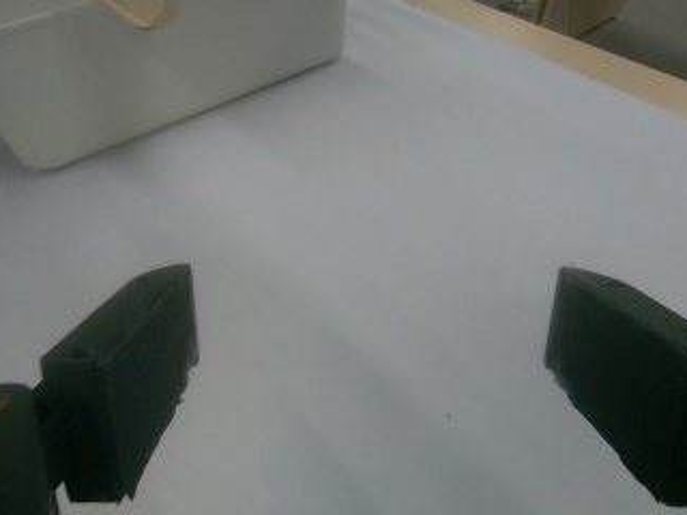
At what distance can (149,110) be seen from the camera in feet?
1.03

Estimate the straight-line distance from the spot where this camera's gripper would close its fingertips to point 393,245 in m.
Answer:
0.15

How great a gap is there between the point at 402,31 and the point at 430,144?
16.3 centimetres

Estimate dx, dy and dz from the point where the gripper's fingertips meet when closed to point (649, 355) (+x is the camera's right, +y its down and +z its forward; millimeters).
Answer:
(42, 9, -38)

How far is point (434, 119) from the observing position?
33.1cm

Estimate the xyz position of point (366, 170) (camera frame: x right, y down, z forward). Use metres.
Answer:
(0.014, -0.055, 0.298)

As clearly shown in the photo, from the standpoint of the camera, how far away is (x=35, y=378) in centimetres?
21.0

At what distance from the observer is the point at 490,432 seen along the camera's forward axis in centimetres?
19.3

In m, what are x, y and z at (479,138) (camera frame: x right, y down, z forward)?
(0.091, -0.080, 0.315)

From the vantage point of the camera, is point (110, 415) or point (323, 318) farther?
point (323, 318)

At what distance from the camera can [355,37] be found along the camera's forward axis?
16.13 inches

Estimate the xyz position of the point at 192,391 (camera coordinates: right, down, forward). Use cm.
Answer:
(-6.8, 6.0, 20.7)

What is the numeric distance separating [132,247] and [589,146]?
0.29m

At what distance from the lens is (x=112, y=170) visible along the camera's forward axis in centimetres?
30.3

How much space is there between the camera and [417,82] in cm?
36.3

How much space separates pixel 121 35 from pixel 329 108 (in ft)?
0.47

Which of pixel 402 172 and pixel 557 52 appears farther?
pixel 557 52

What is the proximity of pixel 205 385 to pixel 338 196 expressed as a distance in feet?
0.44

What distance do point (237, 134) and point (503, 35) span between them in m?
0.29

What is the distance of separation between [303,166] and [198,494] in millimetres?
197

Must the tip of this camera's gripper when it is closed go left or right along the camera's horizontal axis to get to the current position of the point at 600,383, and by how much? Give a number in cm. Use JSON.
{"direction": "right", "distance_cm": 4.1}

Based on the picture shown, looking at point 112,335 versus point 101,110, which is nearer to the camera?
point 112,335

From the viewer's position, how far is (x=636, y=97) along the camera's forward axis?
1.115ft

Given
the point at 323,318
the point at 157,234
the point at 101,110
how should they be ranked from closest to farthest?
the point at 323,318, the point at 157,234, the point at 101,110

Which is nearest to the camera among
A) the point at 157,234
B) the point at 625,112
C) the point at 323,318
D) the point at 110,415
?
the point at 110,415

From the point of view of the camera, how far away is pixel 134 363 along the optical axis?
0.230 ft

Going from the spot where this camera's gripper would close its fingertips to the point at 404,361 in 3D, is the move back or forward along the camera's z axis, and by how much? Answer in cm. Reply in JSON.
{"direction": "forward", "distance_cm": 10.1}
